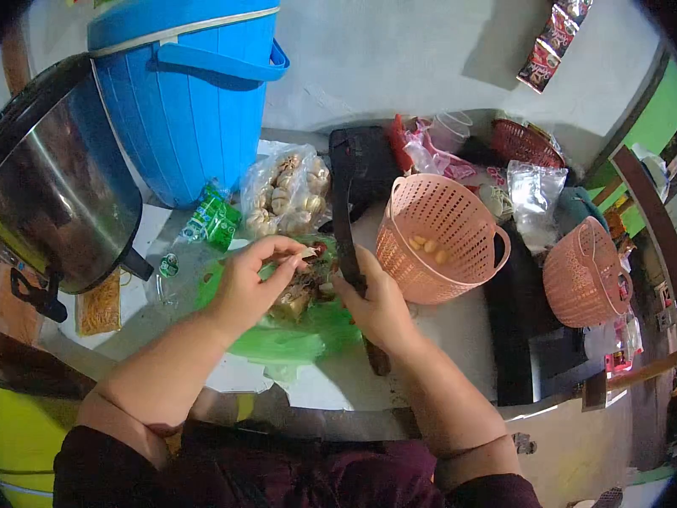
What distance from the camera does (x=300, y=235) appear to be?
38.6 centimetres

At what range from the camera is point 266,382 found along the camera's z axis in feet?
0.979

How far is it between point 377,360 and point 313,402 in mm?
101

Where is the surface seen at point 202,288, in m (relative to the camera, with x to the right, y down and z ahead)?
(-0.186, 0.046, 0.319)

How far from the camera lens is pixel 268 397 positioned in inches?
11.46

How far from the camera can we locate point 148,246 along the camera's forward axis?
1.157ft

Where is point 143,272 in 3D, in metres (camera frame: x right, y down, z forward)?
(-0.312, 0.026, 0.331)

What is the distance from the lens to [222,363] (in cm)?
30.3

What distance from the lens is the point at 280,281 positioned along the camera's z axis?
0.276 metres

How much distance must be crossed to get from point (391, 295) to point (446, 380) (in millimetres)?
130

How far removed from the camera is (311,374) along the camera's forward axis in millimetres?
313

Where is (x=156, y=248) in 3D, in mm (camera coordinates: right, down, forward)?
(-299, -12, 354)

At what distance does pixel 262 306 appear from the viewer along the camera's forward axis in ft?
0.870

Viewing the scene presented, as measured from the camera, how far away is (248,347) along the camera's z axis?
305 millimetres
